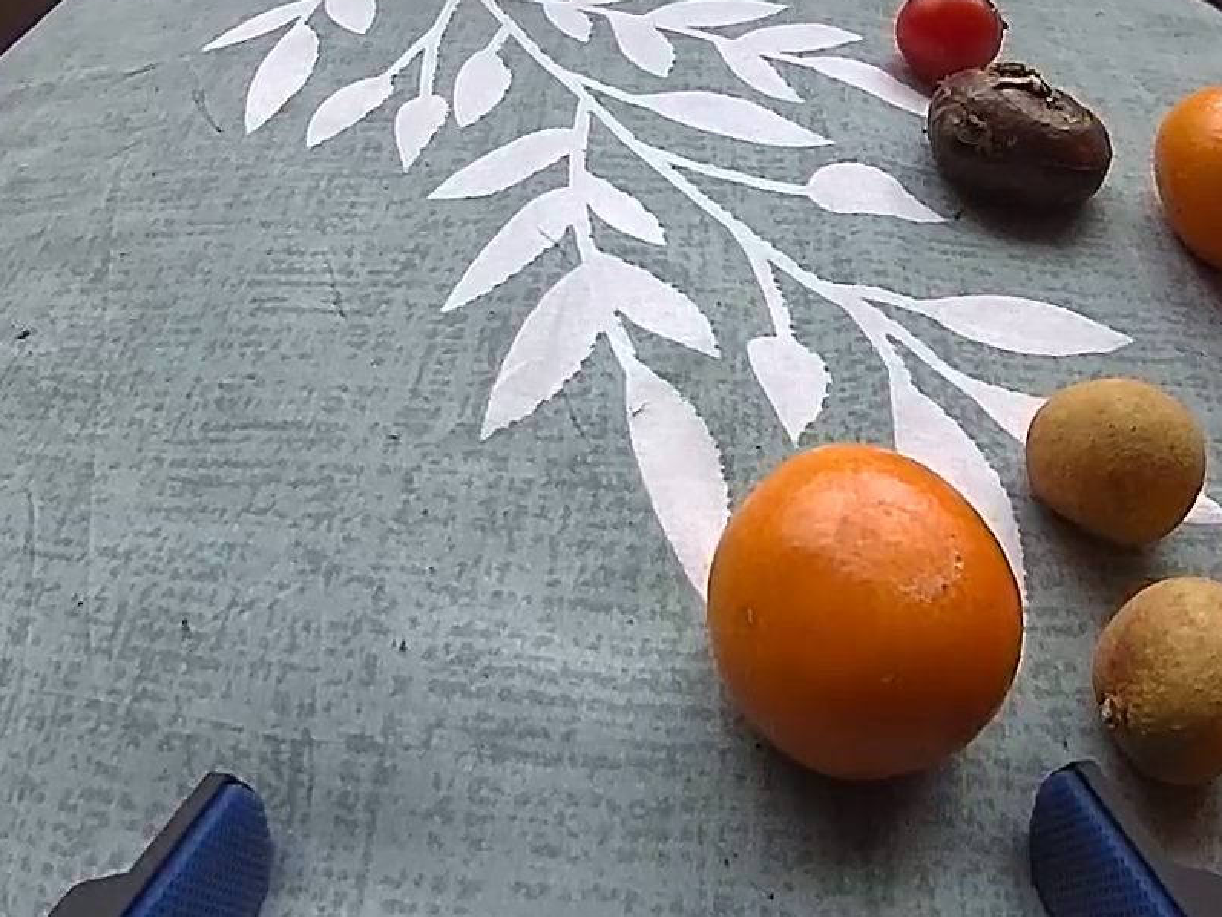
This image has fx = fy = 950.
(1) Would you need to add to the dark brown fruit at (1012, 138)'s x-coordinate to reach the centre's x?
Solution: No
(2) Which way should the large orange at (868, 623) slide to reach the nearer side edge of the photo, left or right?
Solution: Right
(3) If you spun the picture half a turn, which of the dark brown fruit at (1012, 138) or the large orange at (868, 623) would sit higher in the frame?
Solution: The large orange
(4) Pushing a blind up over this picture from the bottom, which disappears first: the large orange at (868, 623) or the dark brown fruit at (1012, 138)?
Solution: The large orange
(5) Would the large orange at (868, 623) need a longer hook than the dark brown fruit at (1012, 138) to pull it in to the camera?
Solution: No
